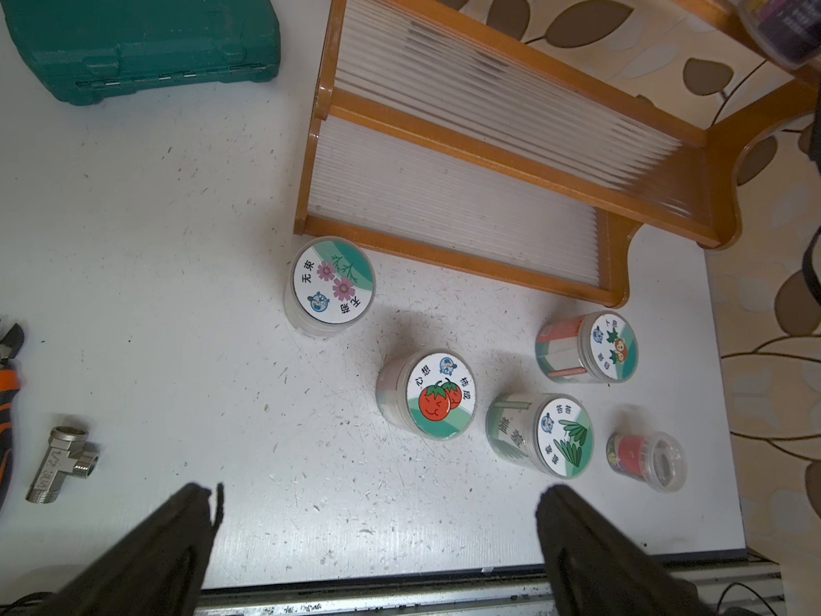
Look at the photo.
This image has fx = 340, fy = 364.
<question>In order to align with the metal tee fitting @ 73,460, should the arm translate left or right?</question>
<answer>Left</answer>
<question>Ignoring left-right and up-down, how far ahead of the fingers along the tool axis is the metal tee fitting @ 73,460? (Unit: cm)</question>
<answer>14.1 cm</answer>
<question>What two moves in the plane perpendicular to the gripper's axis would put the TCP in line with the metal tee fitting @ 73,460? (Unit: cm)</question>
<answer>Left: 25.7 cm, then down: 15.0 cm</answer>
